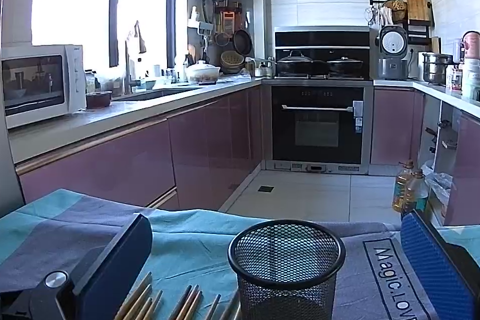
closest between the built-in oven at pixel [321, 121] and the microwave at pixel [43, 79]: microwave
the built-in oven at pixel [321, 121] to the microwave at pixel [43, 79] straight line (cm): 207
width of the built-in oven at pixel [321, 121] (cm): 82
